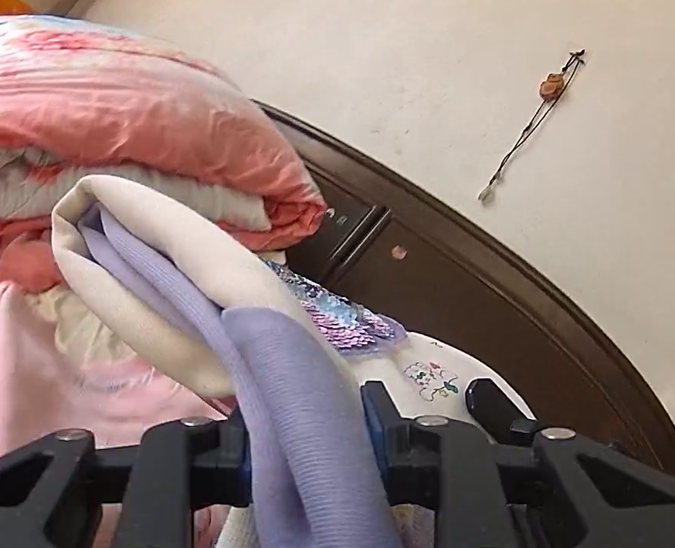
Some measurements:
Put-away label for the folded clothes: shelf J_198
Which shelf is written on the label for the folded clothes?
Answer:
Shelf J_198
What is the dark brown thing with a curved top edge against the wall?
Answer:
A wooden headboard
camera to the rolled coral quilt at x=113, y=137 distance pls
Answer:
67.1 centimetres from the camera.
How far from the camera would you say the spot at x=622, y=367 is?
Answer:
Somewhere near 91.6 centimetres.
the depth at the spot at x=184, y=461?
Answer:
About 8.7 centimetres.
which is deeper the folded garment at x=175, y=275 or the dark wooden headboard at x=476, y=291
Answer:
The dark wooden headboard is more distant.
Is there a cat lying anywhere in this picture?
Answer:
No, there isn't.
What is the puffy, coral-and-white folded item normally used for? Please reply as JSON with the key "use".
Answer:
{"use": "keeping warm in bed"}
